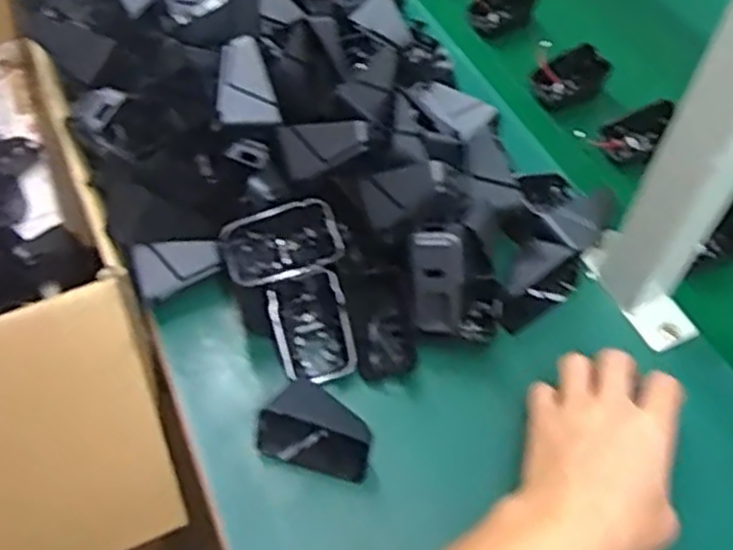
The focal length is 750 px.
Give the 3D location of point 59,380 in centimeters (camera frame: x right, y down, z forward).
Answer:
(-18.8, 6.1, 48.7)

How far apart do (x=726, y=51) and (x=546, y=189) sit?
249mm

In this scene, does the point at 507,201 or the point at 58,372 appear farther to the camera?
the point at 507,201

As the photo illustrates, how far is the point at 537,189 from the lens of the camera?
623mm

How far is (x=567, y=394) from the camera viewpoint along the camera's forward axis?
464 millimetres

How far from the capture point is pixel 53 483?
50.2cm

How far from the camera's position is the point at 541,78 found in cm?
70.3

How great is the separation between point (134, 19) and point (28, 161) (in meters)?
0.289

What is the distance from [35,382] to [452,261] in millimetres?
269

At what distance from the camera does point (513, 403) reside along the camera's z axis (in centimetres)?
52.8

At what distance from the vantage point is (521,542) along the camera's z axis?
1.281ft

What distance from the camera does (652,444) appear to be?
423 millimetres

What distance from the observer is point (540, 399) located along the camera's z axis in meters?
0.478

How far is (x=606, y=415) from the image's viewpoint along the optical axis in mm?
437

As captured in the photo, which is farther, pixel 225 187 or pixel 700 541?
pixel 225 187

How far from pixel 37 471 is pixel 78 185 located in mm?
185

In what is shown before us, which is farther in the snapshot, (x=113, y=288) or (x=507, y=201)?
(x=507, y=201)

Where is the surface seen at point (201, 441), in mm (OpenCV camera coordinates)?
(-101, 99, 492)

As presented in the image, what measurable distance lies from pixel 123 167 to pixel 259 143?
3.85 inches

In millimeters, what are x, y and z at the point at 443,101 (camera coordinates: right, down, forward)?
(67, -152, 631)

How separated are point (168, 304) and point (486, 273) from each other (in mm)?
226
